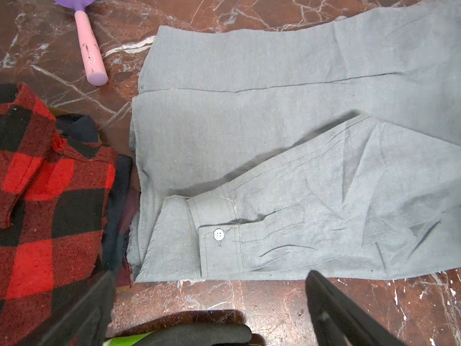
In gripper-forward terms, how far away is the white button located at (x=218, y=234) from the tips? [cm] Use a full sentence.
Looking down the gripper's axis, the fingertips are behind the white button located at (x=218, y=234) by 11.4 centimeters.

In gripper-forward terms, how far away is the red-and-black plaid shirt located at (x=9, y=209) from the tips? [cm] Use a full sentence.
Looking down the gripper's axis, the fingertips are behind the red-and-black plaid shirt located at (x=9, y=209) by 7.7 centimeters.

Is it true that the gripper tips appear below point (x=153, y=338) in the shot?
No.

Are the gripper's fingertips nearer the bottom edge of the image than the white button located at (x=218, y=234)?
Yes.

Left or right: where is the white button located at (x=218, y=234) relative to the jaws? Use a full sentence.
For alignment with the white button located at (x=218, y=234), the direction of travel is right.

